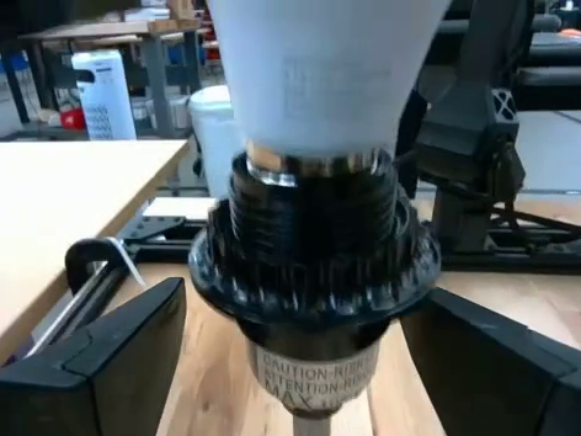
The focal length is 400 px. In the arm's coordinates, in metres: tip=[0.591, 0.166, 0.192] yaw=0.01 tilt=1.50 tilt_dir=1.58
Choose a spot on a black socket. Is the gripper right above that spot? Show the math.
Black socket: at (315, 260)
Going straight down, the gripper lands: below the picture
Offset right in the picture ≈ 0.003 m
Offset up in the picture ≈ -0.029 m (as if seen from straight overhead; perspective puts the point's pixel above the landing spot)
Picture right, in the arm's axes = (cos(yaw), sin(yaw)) = (cos(0.01), sin(0.01)) = (1.000, 0.010)
Picture up, in the arm's axes = (-sin(yaw), cos(yaw)) = (-0.010, 1.000)
Move = offset right · picture right + offset up · picture up = 0.003 · (1.000, 0.010) + (-0.029) · (-0.010, 1.000) = (0.003, -0.029) m
New position = tip + move = (0.591, 0.166) + (0.003, -0.029) = (0.594, 0.137) m
Length of the move = √(0.003² + (-0.029)²) = 0.029 m
Lined up (within 0.02 m)? 0.029 ≥ 0.02, so no
